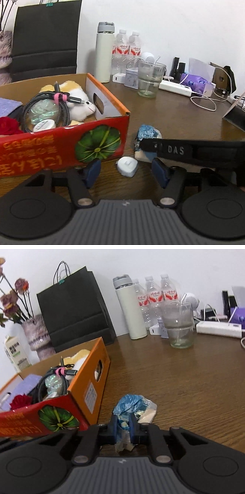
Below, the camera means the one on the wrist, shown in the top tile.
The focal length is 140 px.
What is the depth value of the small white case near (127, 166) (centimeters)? Approx. 17.6 centimeters
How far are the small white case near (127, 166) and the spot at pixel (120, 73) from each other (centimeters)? Approx. 46.0 centimeters
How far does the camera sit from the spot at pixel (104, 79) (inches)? Approx. 19.9 inches
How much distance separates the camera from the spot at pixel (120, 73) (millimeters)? Approx. 557 millimeters
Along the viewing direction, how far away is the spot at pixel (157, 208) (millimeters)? Approx. 53 millimeters
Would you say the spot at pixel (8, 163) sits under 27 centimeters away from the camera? Yes
